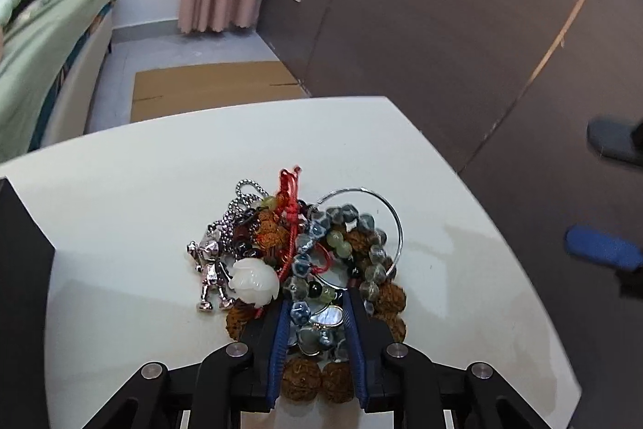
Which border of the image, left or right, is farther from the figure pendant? right
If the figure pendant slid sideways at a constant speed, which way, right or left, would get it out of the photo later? right
